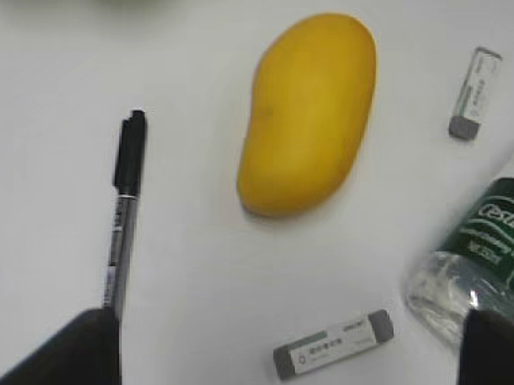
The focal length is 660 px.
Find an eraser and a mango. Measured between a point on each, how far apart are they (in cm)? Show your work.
Eraser: pixel (341, 341), depth ~ 34.1 cm
Mango: pixel (314, 87), depth ~ 31.8 cm
Difference in the image plane ~ 12.8 cm
Depth difference = 34.1 - 31.8 = 2.3 cm
Total distance = sqrt(difference in the image plane**2 + depth difference**2) = sqrt(12.8**2 + 2.3**2) = 13.0 cm
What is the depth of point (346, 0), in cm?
41.2
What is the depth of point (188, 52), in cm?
39.3
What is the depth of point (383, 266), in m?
0.362
